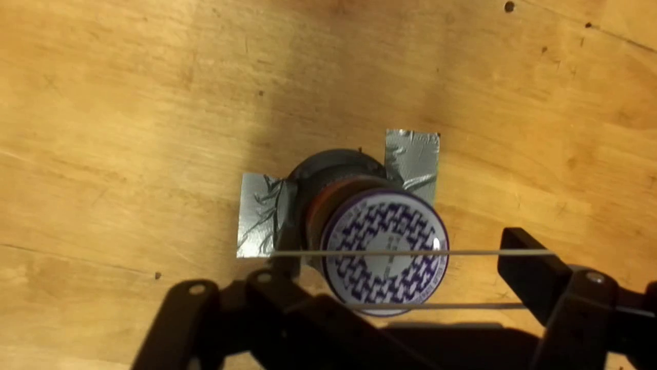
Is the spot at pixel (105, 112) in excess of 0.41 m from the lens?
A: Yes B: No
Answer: B
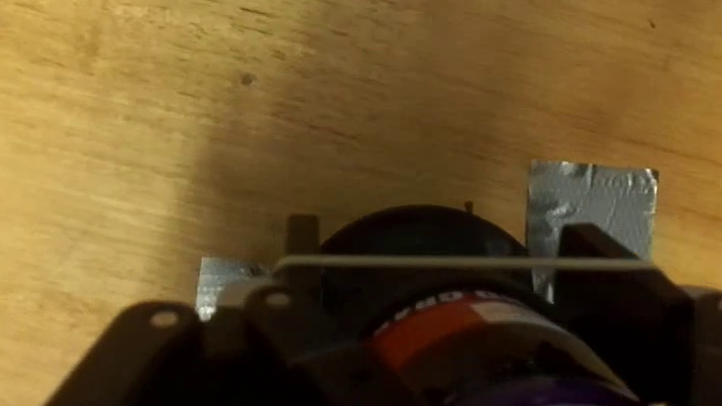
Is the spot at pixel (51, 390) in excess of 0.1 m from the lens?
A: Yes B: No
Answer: A
